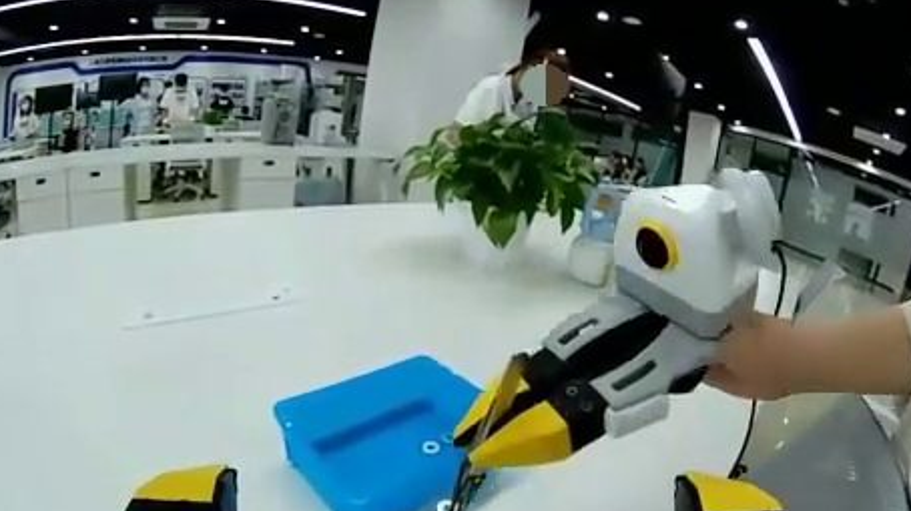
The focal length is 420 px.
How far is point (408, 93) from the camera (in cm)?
297.6
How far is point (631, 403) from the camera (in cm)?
17.4
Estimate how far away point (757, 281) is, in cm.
17.9
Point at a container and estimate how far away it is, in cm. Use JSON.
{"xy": [366, 443], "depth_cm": 34.0}
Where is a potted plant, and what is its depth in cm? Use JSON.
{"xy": [504, 167], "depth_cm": 72.3}
